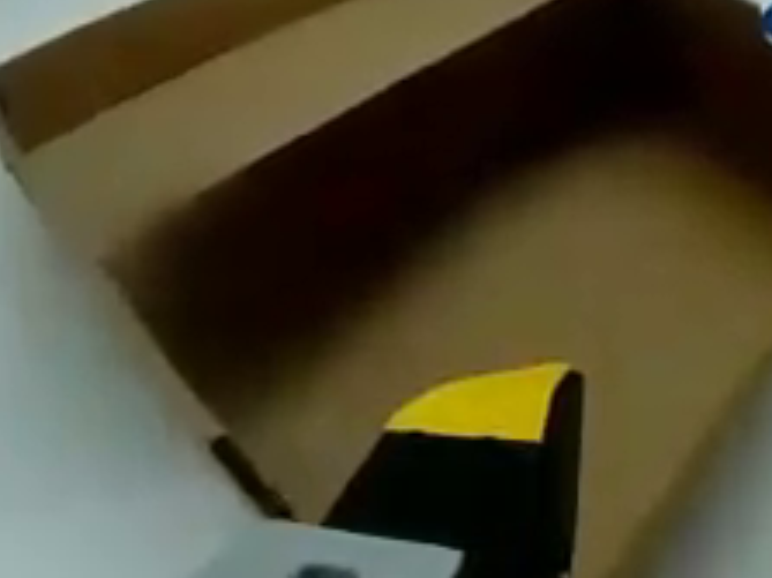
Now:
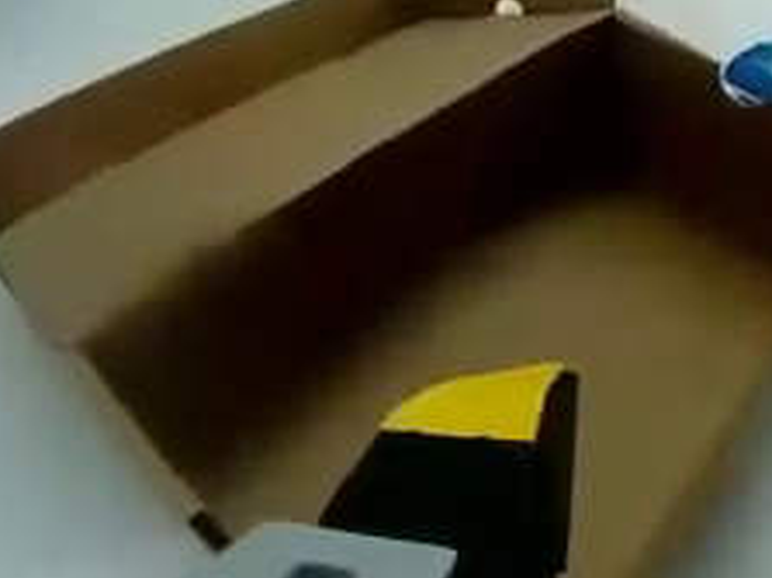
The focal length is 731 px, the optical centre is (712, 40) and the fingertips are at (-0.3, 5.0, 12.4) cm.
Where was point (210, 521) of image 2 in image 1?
[232, 447]
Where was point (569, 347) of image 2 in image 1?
[598, 291]
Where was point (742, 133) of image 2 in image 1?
out of view
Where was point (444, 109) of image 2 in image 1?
[481, 40]
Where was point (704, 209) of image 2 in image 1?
[738, 151]
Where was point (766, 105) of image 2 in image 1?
out of view
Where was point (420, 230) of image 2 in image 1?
[460, 155]
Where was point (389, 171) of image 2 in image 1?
[425, 98]
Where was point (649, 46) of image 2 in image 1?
out of view
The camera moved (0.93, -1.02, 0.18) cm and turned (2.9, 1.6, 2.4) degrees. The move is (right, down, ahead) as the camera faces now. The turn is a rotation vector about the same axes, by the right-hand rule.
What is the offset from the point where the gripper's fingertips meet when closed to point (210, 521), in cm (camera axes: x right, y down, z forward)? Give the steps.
Match in image 1: (232, 447)
Lens distortion: too large to triangulate
Depth ≈ 11.4 cm
Right of the camera ≈ -12.0 cm
Down from the camera ≈ 11.5 cm
From the fingertips = (right, down, depth) - fingertips = (-12.0, 11.5, 11.4) - (-0.3, 5.0, 12.4) = (-11.7, 6.5, -1.0) cm
Between the fingers? no
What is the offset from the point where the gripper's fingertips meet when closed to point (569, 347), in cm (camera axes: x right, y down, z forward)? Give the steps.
Match in image 1: (598, 291)
Lens distortion: too large to triangulate
Depth ≈ 28.9 cm
Right of the camera ≈ -6.1 cm
Down from the camera ≈ 13.2 cm
From the fingertips = (right, down, depth) - fingertips = (-6.1, 13.2, 28.9) - (-0.3, 5.0, 12.4) = (-5.8, 8.2, 16.5) cm
Between the fingers? no
